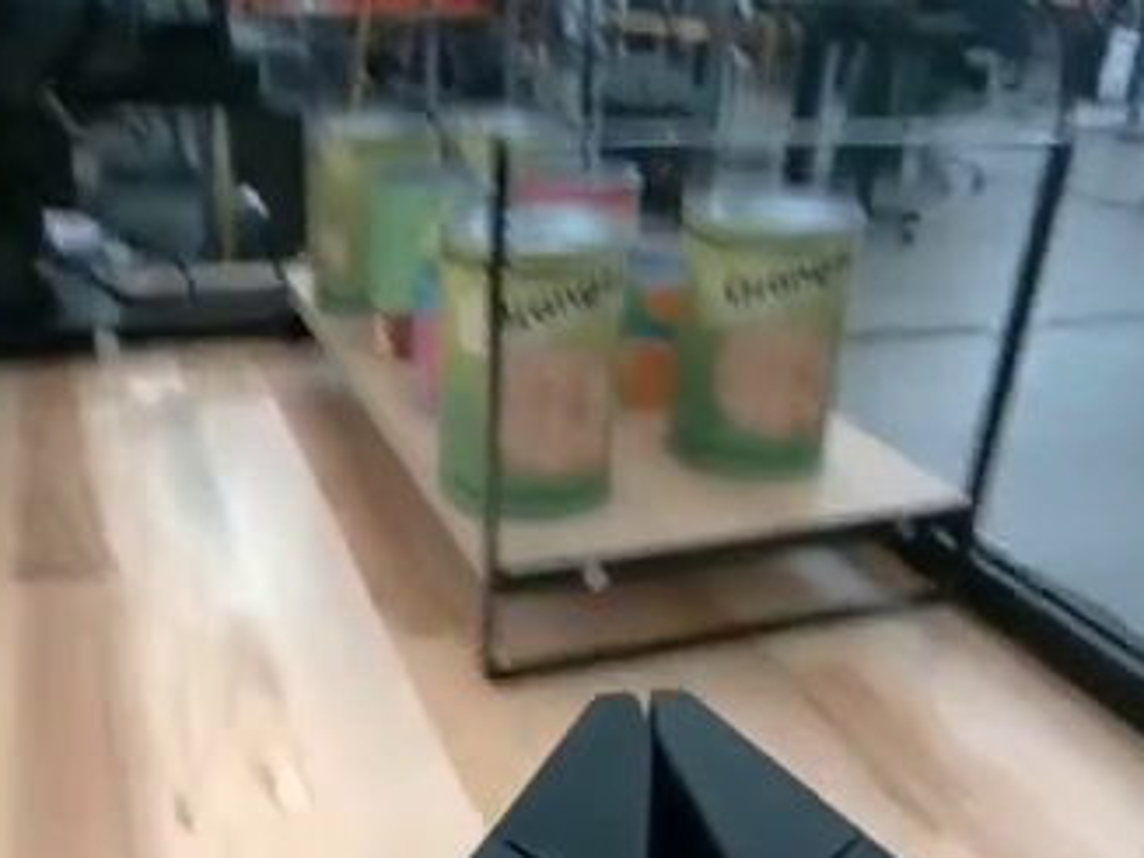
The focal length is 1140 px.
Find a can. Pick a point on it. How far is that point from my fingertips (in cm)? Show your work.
Where the fingertips would meet: at (633, 748), depth ≈ 10.9 cm
Can: at (771, 236), depth ≈ 41.4 cm
Ahead = object depth - fingertip depth = 41.4 - 10.9 = 30.5 cm
Right of the fingertips ≈ 8.0 cm
Down from the fingertips ≈ -13.4 cm
Distance = √(ahead² + right² + down²) = √(30.5² + 8.0² + (-13.4)²) = 34.3 cm
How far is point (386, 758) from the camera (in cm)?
36.1
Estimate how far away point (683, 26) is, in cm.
447.5
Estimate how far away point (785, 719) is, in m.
0.39
